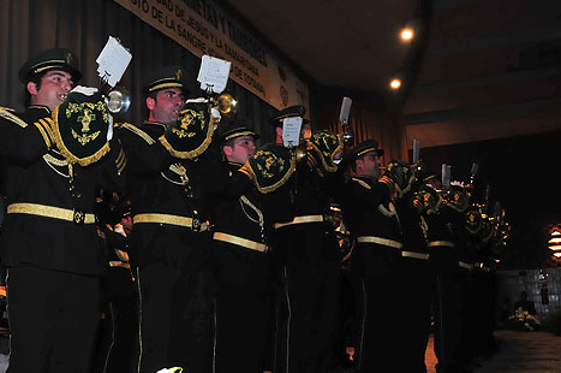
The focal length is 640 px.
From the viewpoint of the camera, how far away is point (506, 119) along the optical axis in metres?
17.4

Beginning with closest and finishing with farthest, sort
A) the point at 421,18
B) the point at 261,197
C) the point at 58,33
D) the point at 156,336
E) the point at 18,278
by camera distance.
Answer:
the point at 18,278, the point at 156,336, the point at 261,197, the point at 58,33, the point at 421,18

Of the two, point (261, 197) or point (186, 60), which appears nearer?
point (261, 197)

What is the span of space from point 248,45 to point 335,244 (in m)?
6.39

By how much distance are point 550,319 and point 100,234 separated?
39.4 ft

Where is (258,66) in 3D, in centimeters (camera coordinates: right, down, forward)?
(-36, -195, 1050)

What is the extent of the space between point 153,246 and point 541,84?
46.9 ft

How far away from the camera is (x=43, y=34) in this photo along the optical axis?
625 cm

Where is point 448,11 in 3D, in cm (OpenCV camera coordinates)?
(294, -307, 1146)

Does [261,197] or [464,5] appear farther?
[464,5]

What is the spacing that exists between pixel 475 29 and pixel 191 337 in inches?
420

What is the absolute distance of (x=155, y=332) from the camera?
3.04m

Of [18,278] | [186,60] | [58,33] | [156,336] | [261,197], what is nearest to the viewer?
[18,278]

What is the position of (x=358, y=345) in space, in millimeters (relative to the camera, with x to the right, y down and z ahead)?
(578, 1183, 4804)

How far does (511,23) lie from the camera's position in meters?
12.1

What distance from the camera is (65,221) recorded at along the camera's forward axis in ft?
8.59

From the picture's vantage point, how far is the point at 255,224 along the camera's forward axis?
3975mm

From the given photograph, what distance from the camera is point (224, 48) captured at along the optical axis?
9.39 meters

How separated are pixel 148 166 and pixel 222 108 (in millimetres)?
1114

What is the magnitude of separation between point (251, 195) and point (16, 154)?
5.70 ft

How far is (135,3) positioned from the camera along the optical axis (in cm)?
727

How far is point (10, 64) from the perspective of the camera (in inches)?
235

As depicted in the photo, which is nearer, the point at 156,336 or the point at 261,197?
the point at 156,336
